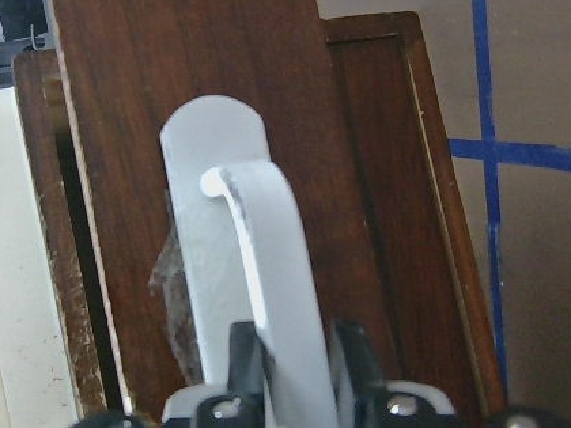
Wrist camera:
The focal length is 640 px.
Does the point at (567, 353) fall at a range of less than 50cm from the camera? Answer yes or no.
yes
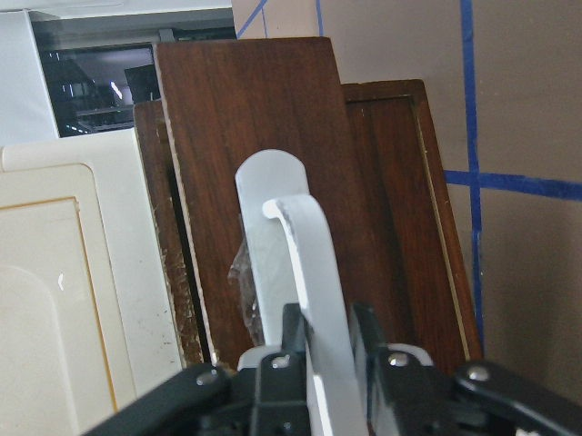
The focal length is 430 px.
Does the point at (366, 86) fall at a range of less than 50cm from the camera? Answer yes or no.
yes
